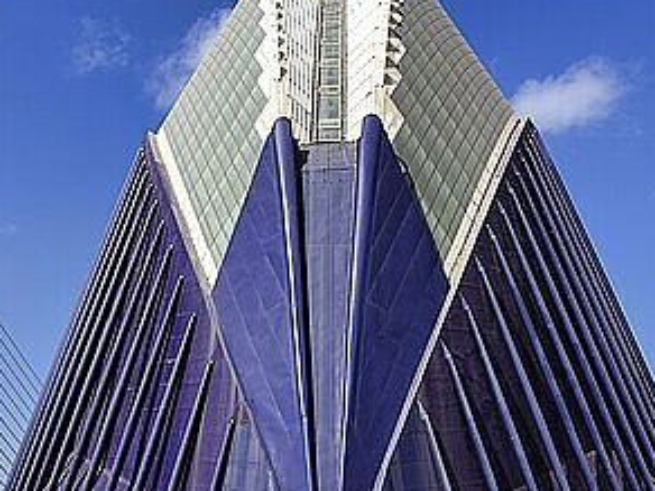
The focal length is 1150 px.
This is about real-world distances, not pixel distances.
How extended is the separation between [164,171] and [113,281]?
452 centimetres

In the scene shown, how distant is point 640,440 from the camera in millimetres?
38279

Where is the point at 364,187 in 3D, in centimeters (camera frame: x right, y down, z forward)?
(114, -180, 3577)

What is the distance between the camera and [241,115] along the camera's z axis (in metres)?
41.3

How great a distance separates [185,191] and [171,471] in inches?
474

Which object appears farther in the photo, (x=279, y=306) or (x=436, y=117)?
(x=436, y=117)

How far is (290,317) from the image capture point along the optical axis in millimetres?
33251

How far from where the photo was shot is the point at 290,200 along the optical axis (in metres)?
36.0

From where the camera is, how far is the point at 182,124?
44.9 meters

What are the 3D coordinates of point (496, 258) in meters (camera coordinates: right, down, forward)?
(5.41, 0.43, 36.83)

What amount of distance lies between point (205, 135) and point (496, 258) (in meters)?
12.3

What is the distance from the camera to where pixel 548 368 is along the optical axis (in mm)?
35521

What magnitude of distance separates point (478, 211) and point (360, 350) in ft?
27.0

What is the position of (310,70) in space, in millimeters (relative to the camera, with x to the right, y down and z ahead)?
(-612, -6358, 42371)

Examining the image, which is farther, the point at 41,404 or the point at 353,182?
the point at 41,404

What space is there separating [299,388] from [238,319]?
364cm

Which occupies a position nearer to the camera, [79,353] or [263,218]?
[263,218]

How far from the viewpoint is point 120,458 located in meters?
35.1

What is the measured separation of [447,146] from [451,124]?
1.50 meters

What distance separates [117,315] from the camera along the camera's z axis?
40.8 meters

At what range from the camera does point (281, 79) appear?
40337mm
